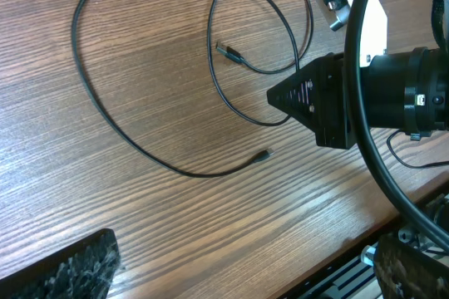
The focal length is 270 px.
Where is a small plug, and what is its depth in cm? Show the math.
Pixel: (228, 51)
Opposite edges: (216, 44), (241, 61)
Apparent span = sqrt((241 - 216)**2 + (61 - 44)**2) = 30 px
Physical span ~ 3.3 cm
Depth = focal length * physical span / apparent span = 270 * 3.3 / 30 = 29.7 cm
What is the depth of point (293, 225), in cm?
36.6
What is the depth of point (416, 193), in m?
0.459
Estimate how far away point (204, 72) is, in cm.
29.8
